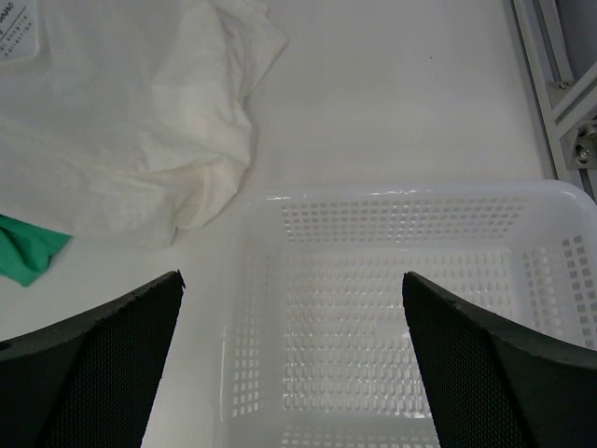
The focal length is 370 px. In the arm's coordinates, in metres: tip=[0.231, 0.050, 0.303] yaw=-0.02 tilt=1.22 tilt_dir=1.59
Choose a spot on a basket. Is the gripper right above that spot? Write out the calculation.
Basket: at (320, 373)
Going straight down, the gripper lands at: (321, 330)
Gap right in the image: about -0.002 m
Gap up in the image: about -0.047 m
Image right, in the arm's axes = (cos(yaw), sin(yaw)) = (cos(-0.02), sin(-0.02)) = (1.000, -0.020)
Image up, in the arm's axes = (-sin(yaw), cos(yaw)) = (0.020, 1.000)
Move = gap right * image right + gap up * image up = -0.002 * (1.000, -0.020) + (-0.047) * (0.020, 1.000) = (-0.003, -0.047) m
Goal = tip + move = (0.231, 0.050) + (-0.003, -0.047) = (0.228, 0.003) m
Length of the move = sqrt((-0.003)^2 + (-0.047)^2) = 0.047 m
Lined up (within 0.02 m)? 0.047 >= 0.02, so no
